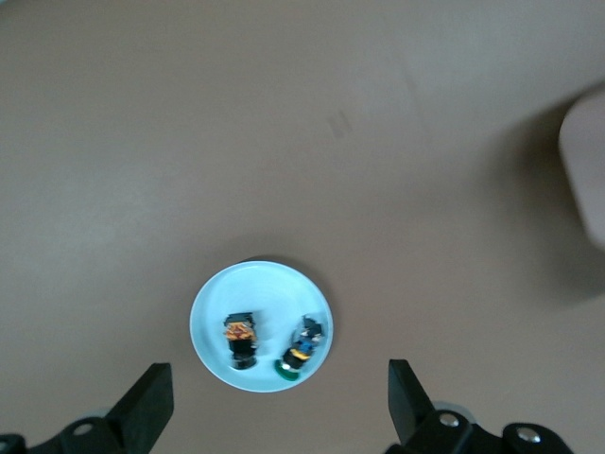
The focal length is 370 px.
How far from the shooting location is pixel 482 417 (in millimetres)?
515

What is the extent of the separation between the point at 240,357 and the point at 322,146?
0.286 meters

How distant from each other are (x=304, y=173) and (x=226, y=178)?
97mm

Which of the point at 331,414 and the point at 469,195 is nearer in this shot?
the point at 469,195

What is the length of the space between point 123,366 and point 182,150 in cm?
31.3

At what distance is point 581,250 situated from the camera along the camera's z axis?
18.25 inches

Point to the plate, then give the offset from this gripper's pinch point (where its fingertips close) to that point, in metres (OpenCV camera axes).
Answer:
(214, 308), offset (-0.111, 0.041, 0.323)

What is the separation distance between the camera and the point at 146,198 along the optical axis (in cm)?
46.1

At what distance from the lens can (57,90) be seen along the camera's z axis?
43.7cm

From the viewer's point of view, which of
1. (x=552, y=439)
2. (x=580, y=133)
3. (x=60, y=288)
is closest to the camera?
(x=552, y=439)

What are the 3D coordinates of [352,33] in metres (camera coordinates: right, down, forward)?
(0.054, -0.227, 0.419)

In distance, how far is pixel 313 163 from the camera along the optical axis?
44.9 cm

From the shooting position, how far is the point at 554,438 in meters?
0.095

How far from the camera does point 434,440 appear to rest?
0.096 metres

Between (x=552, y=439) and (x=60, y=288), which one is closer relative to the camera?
(x=552, y=439)

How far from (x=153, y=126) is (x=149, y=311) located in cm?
24.3

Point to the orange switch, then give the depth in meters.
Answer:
[242,338], 0.465 meters

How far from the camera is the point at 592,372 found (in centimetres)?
49.7

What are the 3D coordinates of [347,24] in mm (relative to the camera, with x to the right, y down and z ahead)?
(48, -237, 417)
